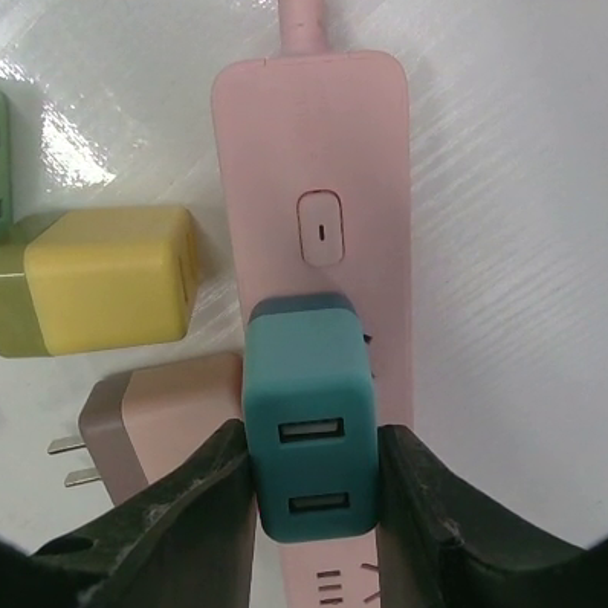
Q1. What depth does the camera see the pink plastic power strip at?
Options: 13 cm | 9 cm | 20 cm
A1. 13 cm

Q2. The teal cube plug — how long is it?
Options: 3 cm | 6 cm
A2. 6 cm

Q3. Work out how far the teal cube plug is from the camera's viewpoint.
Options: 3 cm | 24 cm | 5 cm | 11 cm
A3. 11 cm

